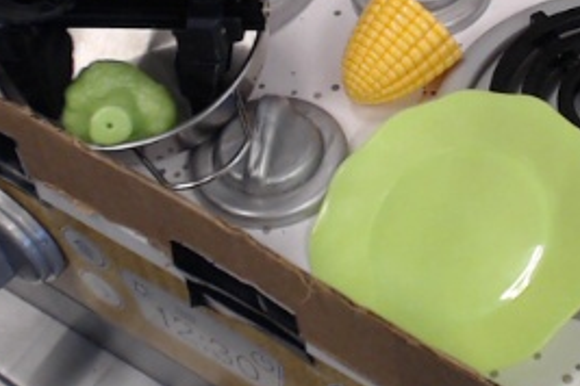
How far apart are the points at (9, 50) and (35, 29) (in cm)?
1.1
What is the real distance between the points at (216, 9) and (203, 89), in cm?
3.4
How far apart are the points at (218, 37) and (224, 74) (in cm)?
1.9
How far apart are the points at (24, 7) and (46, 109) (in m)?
0.043
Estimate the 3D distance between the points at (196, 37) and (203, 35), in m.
0.002
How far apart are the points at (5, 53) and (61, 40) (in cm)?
3.2
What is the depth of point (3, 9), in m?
0.414
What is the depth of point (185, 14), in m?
0.416
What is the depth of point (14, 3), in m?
0.418
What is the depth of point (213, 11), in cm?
41.1
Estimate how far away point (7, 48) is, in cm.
42.1
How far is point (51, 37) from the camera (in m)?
0.442
